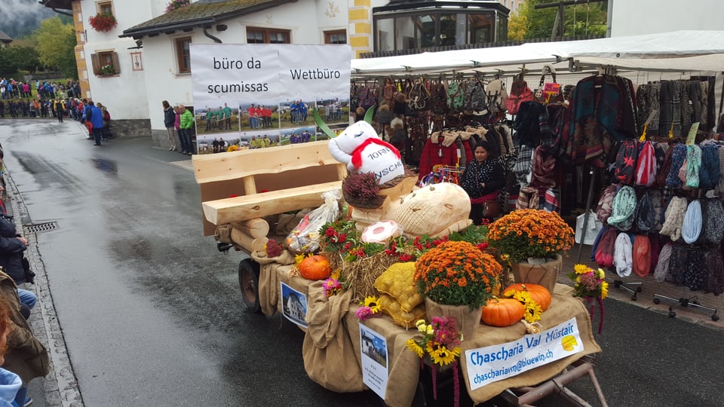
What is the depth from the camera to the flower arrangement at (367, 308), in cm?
361.9
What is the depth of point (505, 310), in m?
3.348
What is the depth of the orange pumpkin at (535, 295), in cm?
355.5
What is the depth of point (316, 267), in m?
4.371
